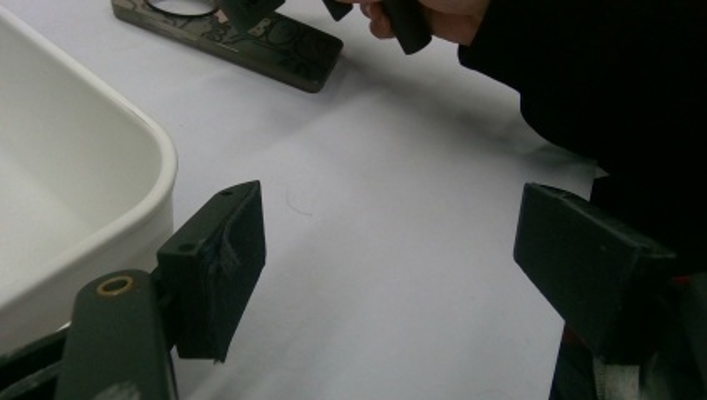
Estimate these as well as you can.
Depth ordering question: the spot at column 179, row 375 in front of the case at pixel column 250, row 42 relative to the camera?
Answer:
Yes.
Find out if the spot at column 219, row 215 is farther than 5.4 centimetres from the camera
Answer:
Yes.
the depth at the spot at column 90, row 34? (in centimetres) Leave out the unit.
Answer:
24.8
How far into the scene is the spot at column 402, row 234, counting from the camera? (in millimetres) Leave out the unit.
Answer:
214
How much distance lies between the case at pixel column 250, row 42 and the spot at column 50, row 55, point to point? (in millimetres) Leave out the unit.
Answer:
199
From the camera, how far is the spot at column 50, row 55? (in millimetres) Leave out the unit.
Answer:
93
